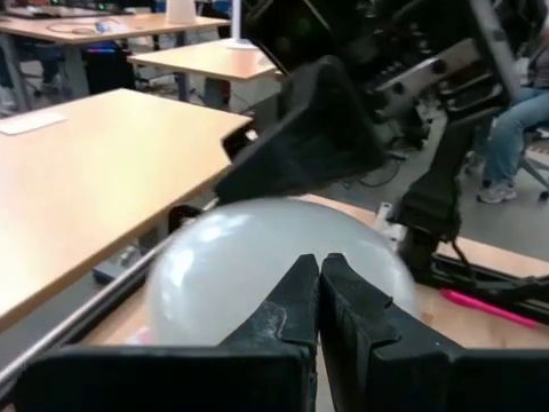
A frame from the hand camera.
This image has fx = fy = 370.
Query: Where along the depth axis is pixel column 512, row 216, counting from the camera?
(A) 84.8 inches (B) 38.0 inches (C) 56.8 inches
Result: (A)
Query: In this photo, does pixel column 30, row 131 lie less than 30 inches from the point the shot was taken from?
(A) Yes (B) No
Result: (B)
Query: Measured from the camera, is pixel column 428, row 198 farther than pixel column 68, row 48?
(A) No (B) Yes
Result: (A)
Query: Depth of pixel column 81, row 109 from the viewer?
(A) 26.6 inches (B) 49.1 inches
Result: (B)
Query: How far is pixel column 418, row 42 located from pixel column 81, row 109?
(A) 52.0 inches (B) 11.8 inches (C) 19.3 inches (D) 31.7 inches
Result: (A)
Query: what is distance between pixel column 159, row 214 and pixel column 512, row 216
(A) 11.3 inches (B) 85.4 inches (C) 22.2 inches (D) 43.6 inches
Result: (B)
Query: Check: pixel column 418, row 42 nearer than 10 inches to camera?
(A) No (B) Yes
Result: (B)
